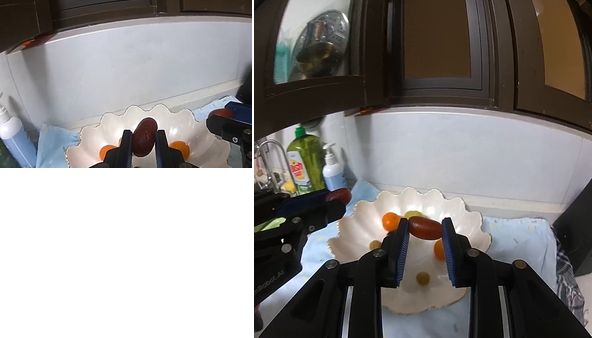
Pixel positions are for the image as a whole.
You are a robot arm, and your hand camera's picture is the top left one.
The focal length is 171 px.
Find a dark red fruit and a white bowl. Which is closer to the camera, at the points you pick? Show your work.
Dark red fruit: pixel (144, 137), depth ≈ 11.5 cm
White bowl: pixel (212, 161), depth ≈ 26.7 cm
Compare the depths: 11.5 < 26.7
Answer: dark red fruit
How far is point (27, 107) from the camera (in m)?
0.306
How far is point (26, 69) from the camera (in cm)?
27.5
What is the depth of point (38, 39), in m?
0.289
